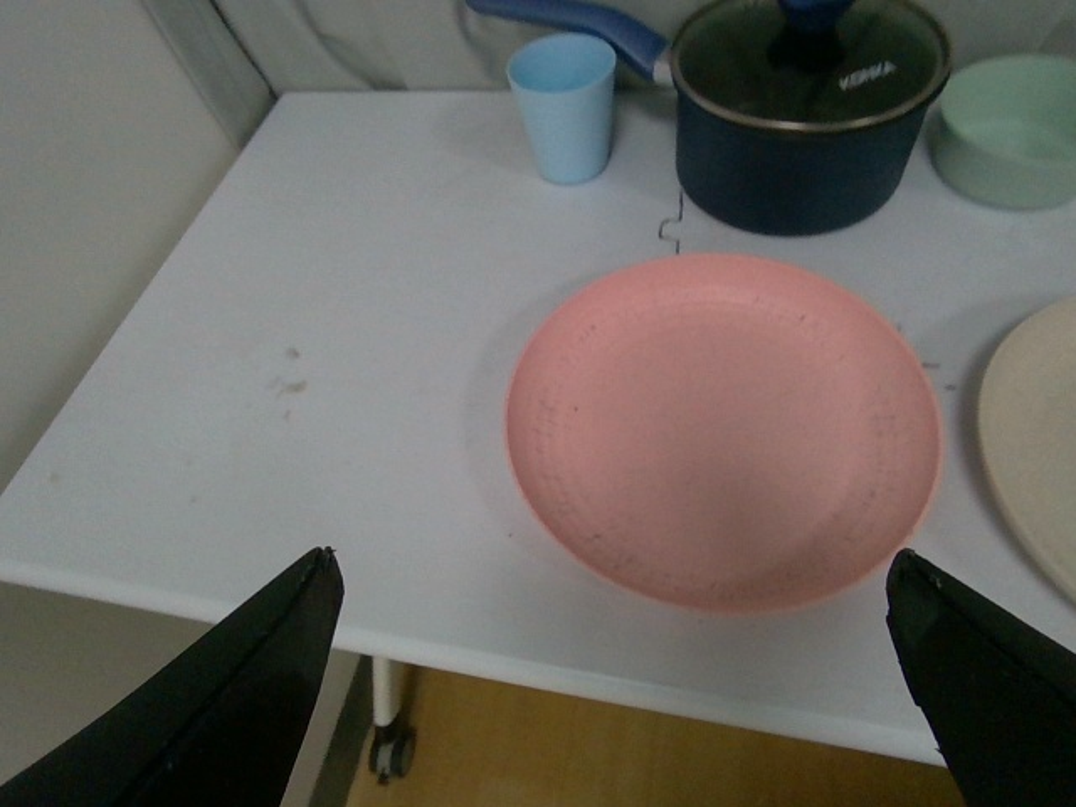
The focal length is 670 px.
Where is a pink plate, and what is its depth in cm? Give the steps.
Location: (723, 429)
Endpoints: (508, 393), (936, 471)
Span in the image = sqrt((936 - 508)**2 + (471 - 393)**2) = 435 px
Real span ~ 22.7 cm
Distance = focal length * real span / span in the image = 670 * 22.7 / 435 = 35.0 cm
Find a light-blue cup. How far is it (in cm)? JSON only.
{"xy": [562, 105], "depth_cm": 46.0}
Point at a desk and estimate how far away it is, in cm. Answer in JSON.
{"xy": [320, 320], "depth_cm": 48.2}
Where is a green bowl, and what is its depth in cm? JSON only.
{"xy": [1009, 110], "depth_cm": 48.2}
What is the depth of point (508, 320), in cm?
45.9
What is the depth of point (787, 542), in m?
0.344
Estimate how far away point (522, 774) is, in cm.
96.9
